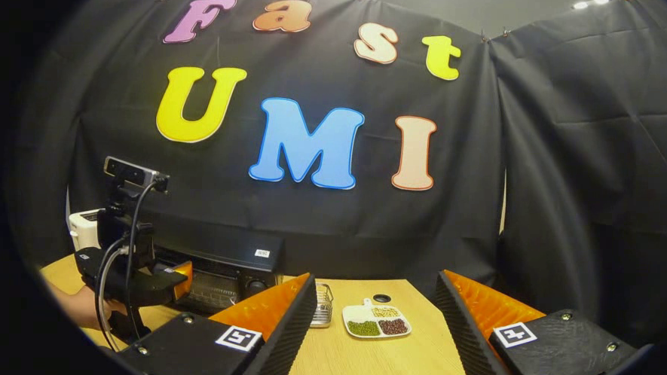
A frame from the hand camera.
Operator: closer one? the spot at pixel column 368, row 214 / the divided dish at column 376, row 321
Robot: divided dish at column 376, row 321
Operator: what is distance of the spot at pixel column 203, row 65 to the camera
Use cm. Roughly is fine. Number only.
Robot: 70
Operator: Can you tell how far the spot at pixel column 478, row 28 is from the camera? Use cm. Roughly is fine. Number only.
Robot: 92
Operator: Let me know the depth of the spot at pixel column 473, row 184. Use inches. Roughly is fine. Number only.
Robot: 33
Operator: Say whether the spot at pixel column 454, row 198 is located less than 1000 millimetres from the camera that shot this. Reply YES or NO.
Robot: YES
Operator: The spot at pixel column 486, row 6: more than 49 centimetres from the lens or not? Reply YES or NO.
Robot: YES
